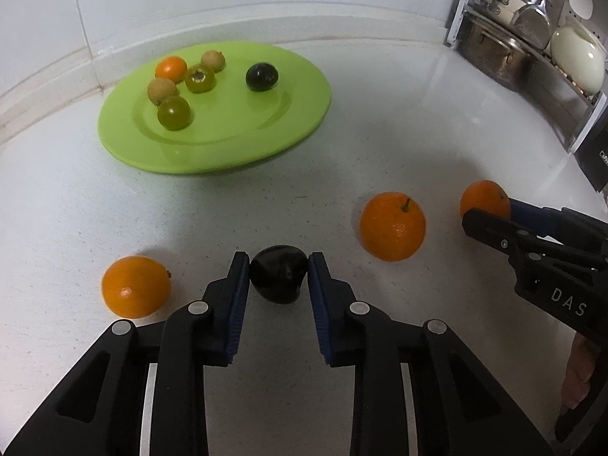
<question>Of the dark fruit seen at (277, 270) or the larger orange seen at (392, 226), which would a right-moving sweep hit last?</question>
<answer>the larger orange</answer>
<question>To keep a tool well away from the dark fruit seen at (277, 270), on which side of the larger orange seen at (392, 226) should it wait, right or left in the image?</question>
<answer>right</answer>
